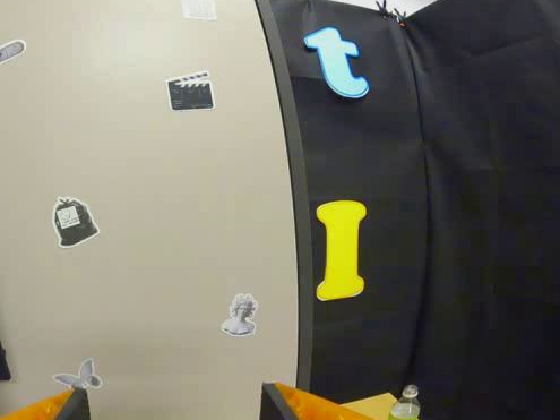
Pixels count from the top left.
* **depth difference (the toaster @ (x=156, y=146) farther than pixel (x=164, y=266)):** not in this picture
* **small green-labelled bottle pixel:** (x=404, y=410)
* **straight-line distance pixel (x=177, y=194) to pixel (x=41, y=45):** 21.0 cm
* **pixel (x=24, y=178) depth value:** 25.5 cm
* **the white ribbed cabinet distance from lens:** not in view
